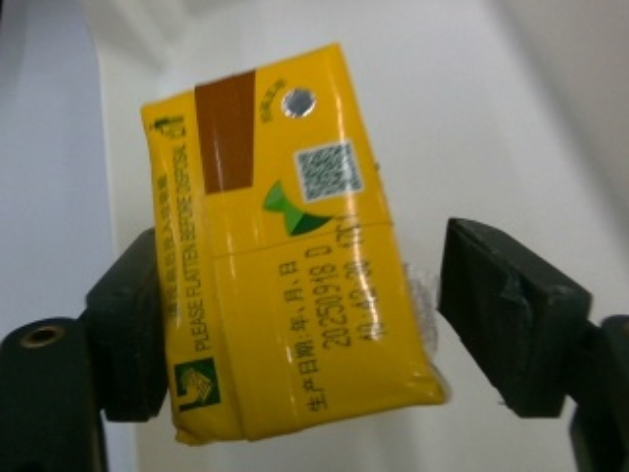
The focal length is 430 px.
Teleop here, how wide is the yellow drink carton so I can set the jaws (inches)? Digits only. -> 1.4
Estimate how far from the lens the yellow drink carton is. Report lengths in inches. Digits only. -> 2.7
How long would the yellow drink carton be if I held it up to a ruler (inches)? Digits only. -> 2.4
